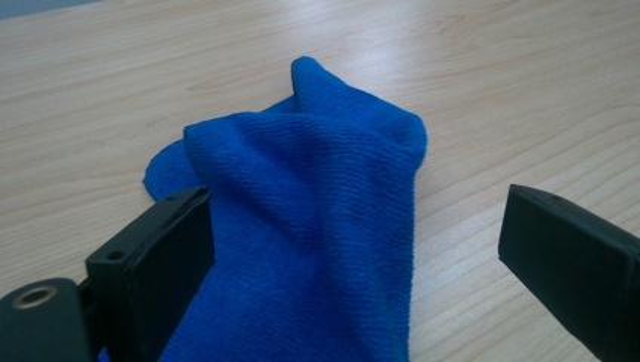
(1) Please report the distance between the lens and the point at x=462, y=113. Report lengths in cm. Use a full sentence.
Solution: Along the camera's viewing axis, the point at x=462, y=113 is 22.6 centimeters out.
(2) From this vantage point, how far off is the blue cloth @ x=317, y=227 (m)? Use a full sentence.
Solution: The distance from the camera to the blue cloth @ x=317, y=227 is 0.159 meters.
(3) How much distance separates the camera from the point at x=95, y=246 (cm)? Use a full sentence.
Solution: The distance from the camera to the point at x=95, y=246 is 16.9 centimeters.
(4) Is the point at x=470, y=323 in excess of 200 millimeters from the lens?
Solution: no
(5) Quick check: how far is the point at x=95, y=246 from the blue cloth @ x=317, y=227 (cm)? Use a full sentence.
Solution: The vector from the point at x=95, y=246 to the blue cloth @ x=317, y=227 has a length of 11.6 centimeters.
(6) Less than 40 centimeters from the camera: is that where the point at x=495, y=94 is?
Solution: yes
